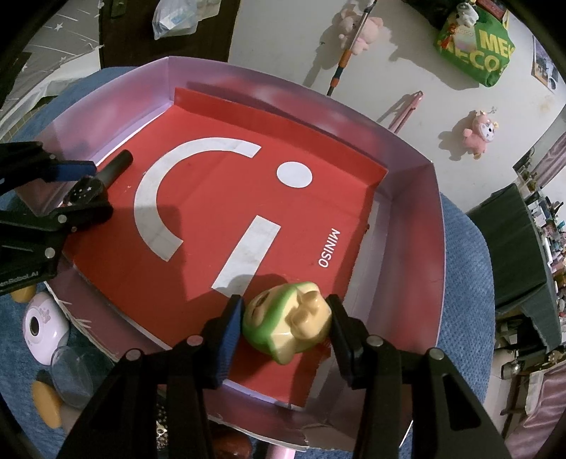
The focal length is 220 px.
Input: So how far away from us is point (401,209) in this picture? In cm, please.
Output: 17.5 cm.
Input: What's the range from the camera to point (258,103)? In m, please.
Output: 0.182 m.
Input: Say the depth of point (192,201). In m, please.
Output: 0.156 m.
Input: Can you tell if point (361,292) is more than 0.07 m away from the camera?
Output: Yes.
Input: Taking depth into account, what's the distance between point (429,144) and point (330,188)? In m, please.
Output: 1.131 m.
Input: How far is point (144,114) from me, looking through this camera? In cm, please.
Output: 18.5 cm.
